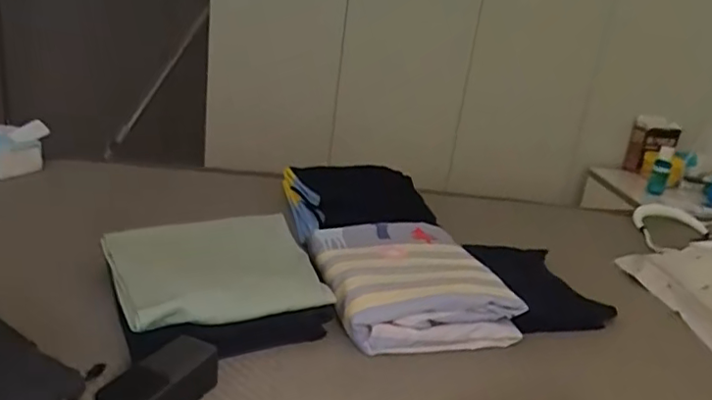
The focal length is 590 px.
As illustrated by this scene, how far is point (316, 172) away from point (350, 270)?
373 millimetres

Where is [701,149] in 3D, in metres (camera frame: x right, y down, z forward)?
(1.124, -0.164, 1.925)

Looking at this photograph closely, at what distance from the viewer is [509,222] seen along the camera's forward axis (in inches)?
56.90

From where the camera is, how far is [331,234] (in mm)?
975

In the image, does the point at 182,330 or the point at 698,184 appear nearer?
the point at 182,330

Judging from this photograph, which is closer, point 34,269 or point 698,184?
point 34,269

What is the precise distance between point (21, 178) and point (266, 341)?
2.186ft

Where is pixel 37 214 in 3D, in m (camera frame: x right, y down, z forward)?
(-0.547, 0.024, 1.018)

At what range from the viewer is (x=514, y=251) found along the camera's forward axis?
104.4 centimetres

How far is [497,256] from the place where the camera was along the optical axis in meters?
1.036

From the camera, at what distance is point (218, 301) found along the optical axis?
28.09 inches

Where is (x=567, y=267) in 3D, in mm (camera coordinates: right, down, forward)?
(516, 164, 1445)

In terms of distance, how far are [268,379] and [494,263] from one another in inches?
18.77

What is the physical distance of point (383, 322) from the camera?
752 mm

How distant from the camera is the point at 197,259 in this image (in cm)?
82.0

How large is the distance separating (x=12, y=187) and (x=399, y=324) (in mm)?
783

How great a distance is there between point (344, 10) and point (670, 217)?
3.608 feet

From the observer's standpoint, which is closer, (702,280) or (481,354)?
(481,354)

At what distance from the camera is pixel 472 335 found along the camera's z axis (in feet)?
2.626

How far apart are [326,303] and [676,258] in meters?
0.654

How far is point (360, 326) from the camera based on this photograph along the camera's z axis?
0.746 m

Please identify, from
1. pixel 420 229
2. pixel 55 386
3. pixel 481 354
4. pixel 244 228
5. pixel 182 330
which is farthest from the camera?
pixel 420 229

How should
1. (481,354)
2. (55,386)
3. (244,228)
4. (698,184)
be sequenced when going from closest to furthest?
1. (55,386)
2. (481,354)
3. (244,228)
4. (698,184)
